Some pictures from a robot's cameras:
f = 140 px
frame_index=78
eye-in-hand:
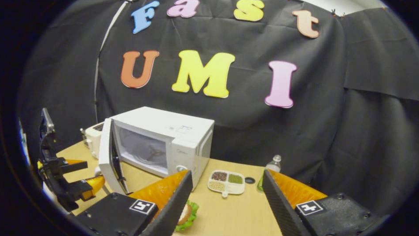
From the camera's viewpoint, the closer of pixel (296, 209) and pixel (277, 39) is pixel (296, 209).
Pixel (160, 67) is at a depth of 82.5 cm.
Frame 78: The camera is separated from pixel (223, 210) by 39.1 cm.
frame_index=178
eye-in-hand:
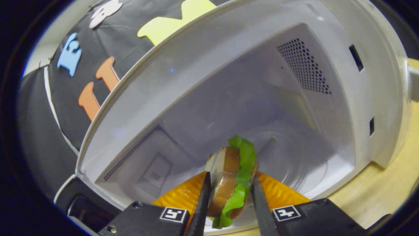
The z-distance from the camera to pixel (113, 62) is 45.7 cm.
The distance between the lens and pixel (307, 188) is 13.4 cm.
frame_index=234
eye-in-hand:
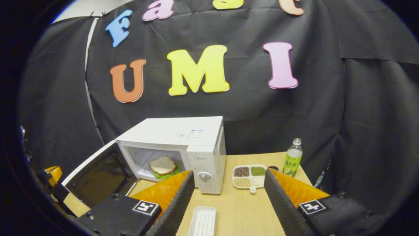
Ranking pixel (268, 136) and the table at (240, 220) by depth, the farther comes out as pixel (268, 136).
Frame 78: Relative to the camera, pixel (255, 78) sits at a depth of 73.1 cm.
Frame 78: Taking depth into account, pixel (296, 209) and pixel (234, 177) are 57.1 cm apart.
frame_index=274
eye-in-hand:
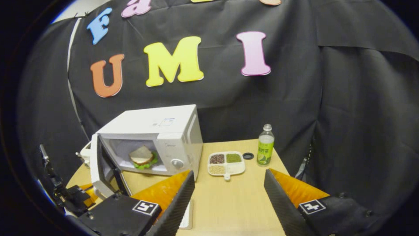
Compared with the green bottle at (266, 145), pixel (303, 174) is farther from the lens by 48.8 cm.
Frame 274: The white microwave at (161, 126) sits 46.8 cm from the camera.
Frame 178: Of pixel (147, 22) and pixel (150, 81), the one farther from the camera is pixel (147, 22).
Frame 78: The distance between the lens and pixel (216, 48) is 75.5 cm.
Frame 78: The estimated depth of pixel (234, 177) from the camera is 57.7 cm.
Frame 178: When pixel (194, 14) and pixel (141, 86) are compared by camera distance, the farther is pixel (194, 14).
